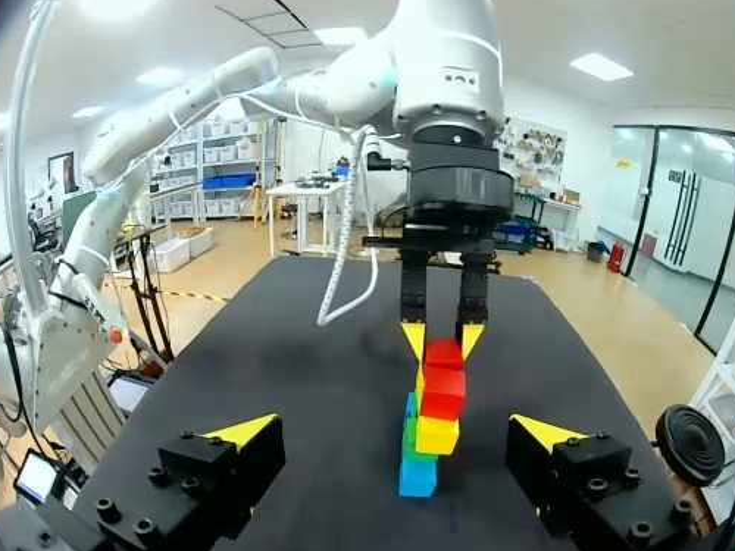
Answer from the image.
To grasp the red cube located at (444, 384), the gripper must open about 3.0 centimeters.
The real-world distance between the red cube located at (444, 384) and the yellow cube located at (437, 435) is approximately 4.2 centimeters.
